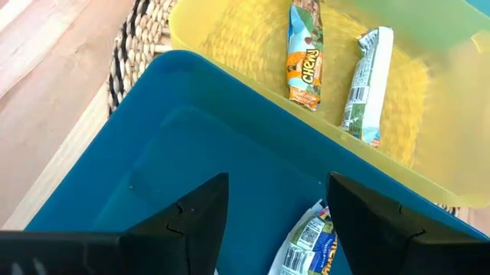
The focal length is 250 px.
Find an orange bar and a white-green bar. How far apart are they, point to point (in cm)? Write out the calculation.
Orange bar: at (307, 53), depth ≈ 22.0 cm
White-green bar: at (367, 84), depth ≈ 22.5 cm
Gap across the image ≈ 6.3 cm
Depth gap = 22.5 - 22.0 = 0.5 cm
Total distance = √(gap across the image² + depth gap²) = √(6.3² + 0.5²) = 6.3 cm
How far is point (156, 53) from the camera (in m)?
0.212
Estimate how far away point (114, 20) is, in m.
0.212
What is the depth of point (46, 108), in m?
0.181
